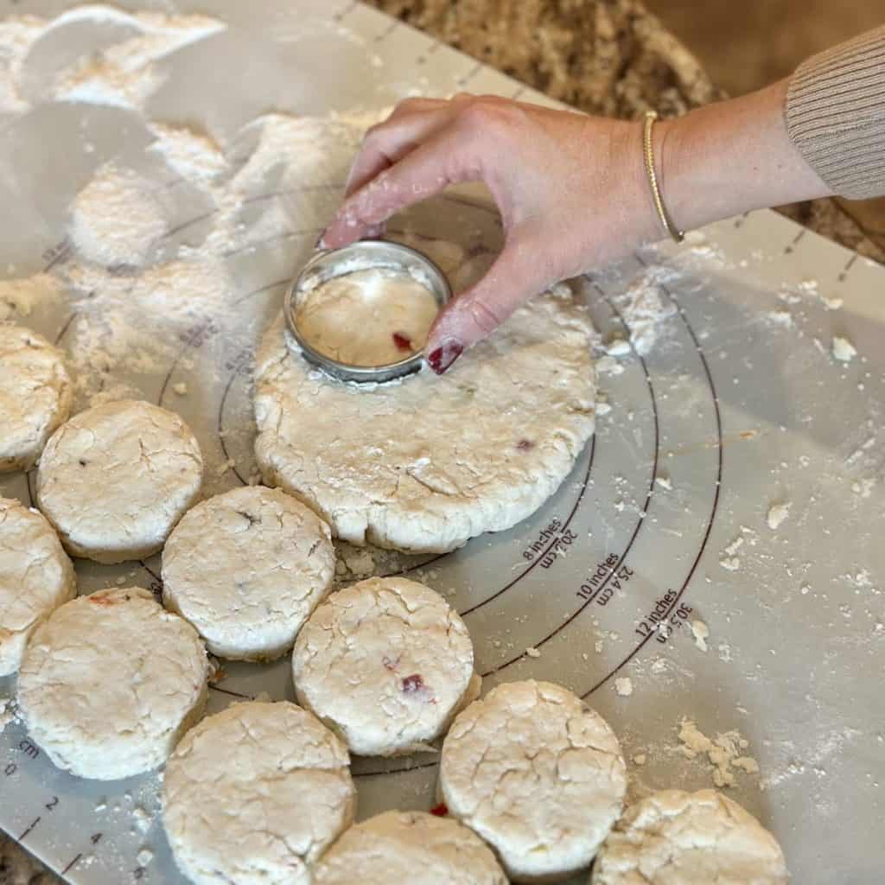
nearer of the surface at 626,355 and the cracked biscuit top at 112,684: cracked biscuit top at 112,684
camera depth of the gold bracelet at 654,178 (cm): 67.4
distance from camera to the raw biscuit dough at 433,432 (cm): 69.6
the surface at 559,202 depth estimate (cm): 67.8
